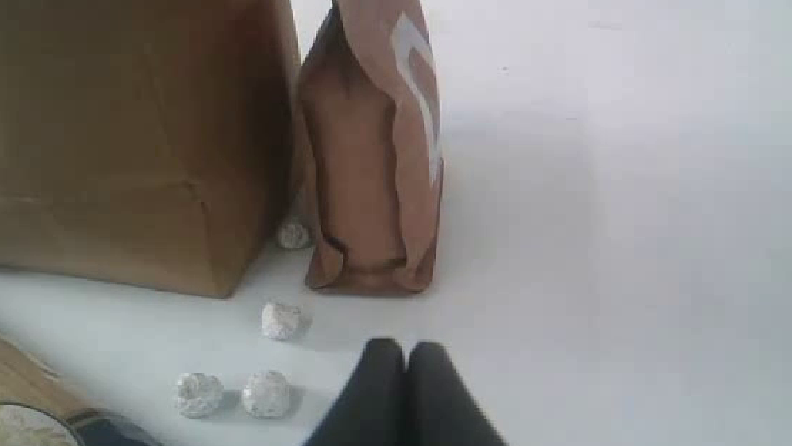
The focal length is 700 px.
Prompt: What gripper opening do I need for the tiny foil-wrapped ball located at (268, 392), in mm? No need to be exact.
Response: 21 millimeters

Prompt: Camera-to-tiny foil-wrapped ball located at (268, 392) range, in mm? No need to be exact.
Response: 309 millimeters

